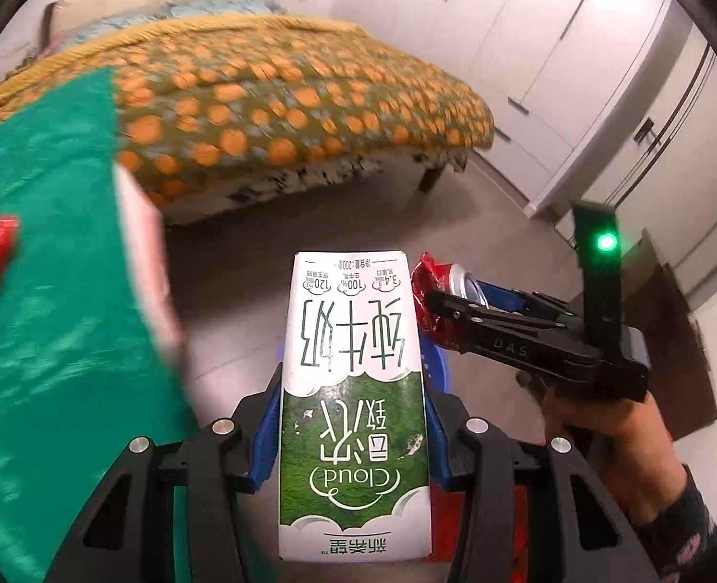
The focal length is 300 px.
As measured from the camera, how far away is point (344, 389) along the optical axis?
9.2cm

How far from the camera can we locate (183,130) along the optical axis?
1.113 ft

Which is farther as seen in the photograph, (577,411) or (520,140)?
(520,140)

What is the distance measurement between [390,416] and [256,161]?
1.515ft

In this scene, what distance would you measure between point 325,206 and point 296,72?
0.495m

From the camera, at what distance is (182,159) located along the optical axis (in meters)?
0.352

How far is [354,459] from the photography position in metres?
0.079

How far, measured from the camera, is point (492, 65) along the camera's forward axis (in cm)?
117.2

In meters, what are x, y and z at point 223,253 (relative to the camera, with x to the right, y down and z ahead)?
(-0.350, -0.100, 0.706)

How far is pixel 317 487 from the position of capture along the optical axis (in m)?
0.073

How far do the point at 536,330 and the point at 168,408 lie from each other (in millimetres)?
193

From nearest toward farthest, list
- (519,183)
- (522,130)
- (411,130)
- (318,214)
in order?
1. (411,130)
2. (318,214)
3. (522,130)
4. (519,183)

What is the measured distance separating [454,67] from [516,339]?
1.926 meters

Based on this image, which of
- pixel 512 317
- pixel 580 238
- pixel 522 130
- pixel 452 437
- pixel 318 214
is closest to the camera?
pixel 452 437

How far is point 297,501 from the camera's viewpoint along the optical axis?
0.069m

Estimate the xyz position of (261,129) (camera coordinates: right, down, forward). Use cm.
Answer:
(-15.8, -26.8, 41.5)

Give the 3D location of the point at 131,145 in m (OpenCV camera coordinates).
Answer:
(-0.325, -0.215, 0.292)

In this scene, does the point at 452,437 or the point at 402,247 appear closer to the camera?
the point at 452,437

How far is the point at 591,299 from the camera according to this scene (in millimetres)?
121

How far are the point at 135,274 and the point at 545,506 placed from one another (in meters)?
0.206

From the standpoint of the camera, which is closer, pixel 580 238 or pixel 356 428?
pixel 356 428

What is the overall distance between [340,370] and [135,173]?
16.95 inches

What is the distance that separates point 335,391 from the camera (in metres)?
0.091
